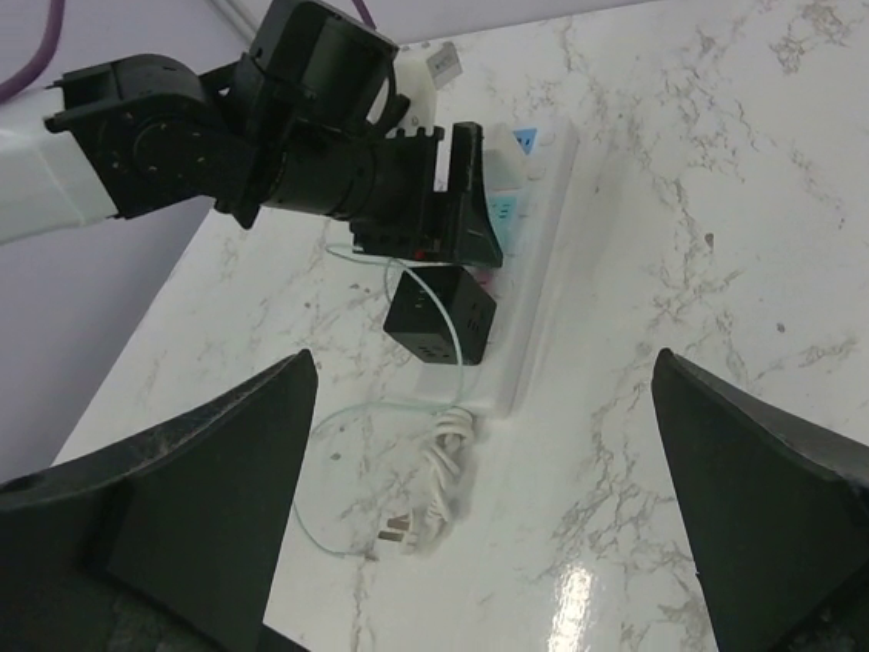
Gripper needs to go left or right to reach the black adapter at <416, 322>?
Left
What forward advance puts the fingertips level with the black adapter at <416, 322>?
195 mm
